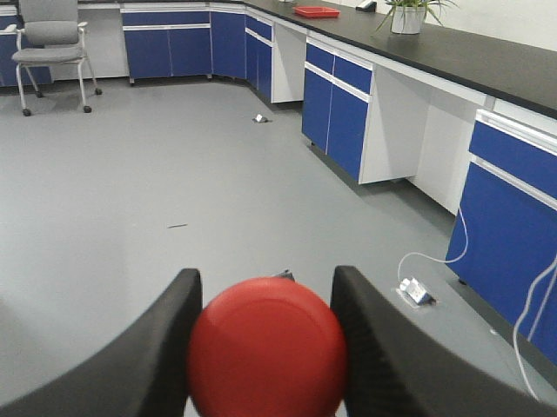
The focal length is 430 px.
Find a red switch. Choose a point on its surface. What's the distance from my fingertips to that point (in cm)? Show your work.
Where the fingertips would meet: at (269, 296), depth ≈ 12.0 cm
Red switch: at (265, 348), depth ≈ 10.0 cm
Forward = object depth − fingertip depth = 10.0 − 12.0 = -2.0 cm
Right of the fingertips ≈ -0.1 cm
Down from the fingertips ≈ 0.7 cm
Straight-line distance = √(forward² + right² + down²) = √((-2.0)² + (-0.1)² + 0.7²) = 2.1 cm
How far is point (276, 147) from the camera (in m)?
2.83
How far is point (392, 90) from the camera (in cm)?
200.3
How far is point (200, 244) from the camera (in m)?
1.85
